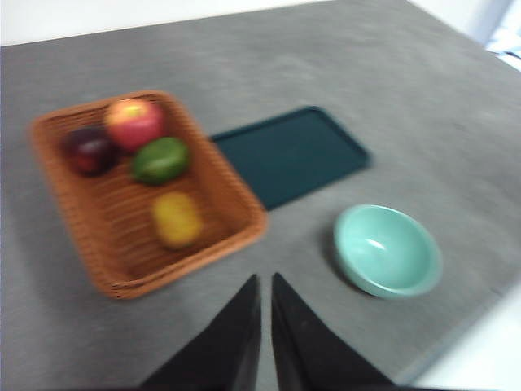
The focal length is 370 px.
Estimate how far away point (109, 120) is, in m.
0.49
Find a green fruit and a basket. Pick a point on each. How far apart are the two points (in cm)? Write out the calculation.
Green fruit: at (161, 159), depth ≈ 47.4 cm
Basket: at (106, 208), depth ≈ 47.1 cm
Offset across the image ≈ 9.3 cm
Depth offset = 47.4 - 47.1 = 0.3 cm
Total distance = sqrt(offset across the image^2 + depth offset^2) = sqrt(9.3^2 + 0.3^2) = 9.3 cm
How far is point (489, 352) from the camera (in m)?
0.43
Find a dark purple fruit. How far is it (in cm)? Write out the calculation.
Pixel: (91, 152)
Edge pixels: (72, 163), (107, 136)
Apparent size = sqrt((107 - 72)^2 + (163 - 136)^2) = 44 px
Actual size ≈ 5.5 cm
Depth = focal length * actual size / apparent size = 370 * 5.5 / 44 = 46.2 cm
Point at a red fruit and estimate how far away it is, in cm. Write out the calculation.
Pixel: (134, 121)
Edge pixels: (109, 135), (160, 108)
Apparent size = sqrt((160 - 109)^2 + (135 - 108)^2) = 58 px
Actual size ≈ 7.7 cm
Depth = focal length * actual size / apparent size = 370 * 7.7 / 58 = 49.1 cm
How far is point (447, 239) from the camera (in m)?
0.53
